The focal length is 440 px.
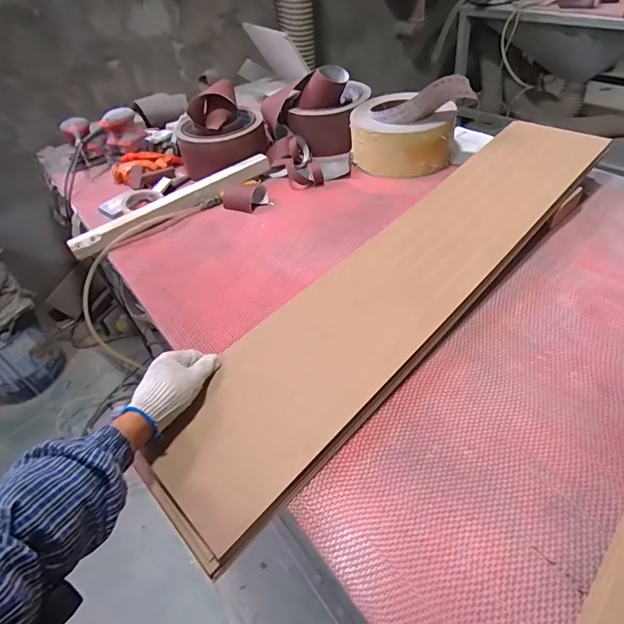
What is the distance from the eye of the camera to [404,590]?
1.504ft

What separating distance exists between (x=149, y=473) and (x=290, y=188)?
28.48 inches

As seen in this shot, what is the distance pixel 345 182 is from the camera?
3.410ft

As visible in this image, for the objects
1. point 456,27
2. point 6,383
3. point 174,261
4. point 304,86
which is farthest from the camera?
point 456,27

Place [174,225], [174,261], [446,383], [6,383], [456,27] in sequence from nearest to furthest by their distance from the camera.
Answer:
[446,383] < [174,261] < [174,225] < [6,383] < [456,27]

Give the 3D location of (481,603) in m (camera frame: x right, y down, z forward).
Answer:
(0.165, 0.281, 0.442)

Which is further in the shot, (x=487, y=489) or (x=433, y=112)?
(x=433, y=112)

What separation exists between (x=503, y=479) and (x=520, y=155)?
67.4 centimetres

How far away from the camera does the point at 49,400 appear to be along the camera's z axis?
5.607 ft

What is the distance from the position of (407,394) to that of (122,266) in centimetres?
62.6

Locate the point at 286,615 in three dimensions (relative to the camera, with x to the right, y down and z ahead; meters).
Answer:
(-0.060, 0.732, 1.119)

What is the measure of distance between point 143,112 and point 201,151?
499 mm

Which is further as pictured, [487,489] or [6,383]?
[6,383]

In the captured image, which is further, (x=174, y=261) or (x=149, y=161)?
(x=149, y=161)

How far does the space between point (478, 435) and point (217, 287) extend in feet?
1.65

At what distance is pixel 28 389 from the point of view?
1628mm

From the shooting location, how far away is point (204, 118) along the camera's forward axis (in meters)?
1.11

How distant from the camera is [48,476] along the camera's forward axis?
1.382 feet

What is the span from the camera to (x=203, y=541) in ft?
1.61

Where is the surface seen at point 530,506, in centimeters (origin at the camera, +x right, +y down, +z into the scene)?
(24.3, 21.4, 49.8)

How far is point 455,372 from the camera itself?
0.62 m

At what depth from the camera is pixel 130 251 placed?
0.93m

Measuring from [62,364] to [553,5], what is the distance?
2703 millimetres
